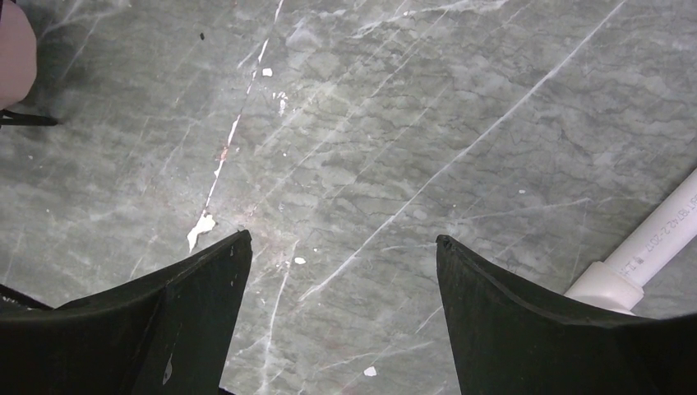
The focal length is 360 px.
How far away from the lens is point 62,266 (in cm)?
29.8

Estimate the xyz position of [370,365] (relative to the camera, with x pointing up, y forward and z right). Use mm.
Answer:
(-136, 284, 12)

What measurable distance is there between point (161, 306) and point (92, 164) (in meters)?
0.26

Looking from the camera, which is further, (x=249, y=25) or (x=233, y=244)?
(x=249, y=25)

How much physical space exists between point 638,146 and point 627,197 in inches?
1.42

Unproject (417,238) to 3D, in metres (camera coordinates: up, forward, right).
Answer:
(-0.031, 0.265, 0.046)

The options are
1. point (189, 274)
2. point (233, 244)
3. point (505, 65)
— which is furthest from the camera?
point (505, 65)

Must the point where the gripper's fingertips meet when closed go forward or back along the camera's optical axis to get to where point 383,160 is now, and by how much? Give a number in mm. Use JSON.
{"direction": "forward", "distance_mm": 110}

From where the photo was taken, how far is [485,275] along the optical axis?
0.315ft

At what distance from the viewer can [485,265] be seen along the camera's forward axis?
10.6cm

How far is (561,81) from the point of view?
0.788ft

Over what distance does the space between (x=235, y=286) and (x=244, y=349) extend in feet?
0.63

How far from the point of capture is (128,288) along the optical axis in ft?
0.29

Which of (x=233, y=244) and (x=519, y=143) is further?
(x=519, y=143)

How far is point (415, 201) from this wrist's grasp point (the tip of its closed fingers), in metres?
0.12

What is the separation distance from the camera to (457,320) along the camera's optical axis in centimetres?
11.6

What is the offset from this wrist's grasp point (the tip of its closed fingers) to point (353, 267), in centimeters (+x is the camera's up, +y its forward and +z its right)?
(-3.6, 12.4, 0.4)

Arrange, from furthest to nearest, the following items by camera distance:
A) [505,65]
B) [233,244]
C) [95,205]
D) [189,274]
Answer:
[95,205] → [505,65] → [233,244] → [189,274]

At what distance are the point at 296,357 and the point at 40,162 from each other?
261 millimetres

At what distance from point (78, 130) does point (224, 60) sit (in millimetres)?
133

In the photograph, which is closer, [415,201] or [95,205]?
[415,201]

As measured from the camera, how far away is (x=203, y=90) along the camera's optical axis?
264mm

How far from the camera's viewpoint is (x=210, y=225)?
279 millimetres

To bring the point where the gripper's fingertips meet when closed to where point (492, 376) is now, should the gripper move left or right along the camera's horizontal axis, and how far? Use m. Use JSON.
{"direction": "right", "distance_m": 0.039}

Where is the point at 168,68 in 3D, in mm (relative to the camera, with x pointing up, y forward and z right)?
(95, 264, -140)

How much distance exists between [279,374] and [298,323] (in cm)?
4.9

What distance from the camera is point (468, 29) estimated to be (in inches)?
9.49
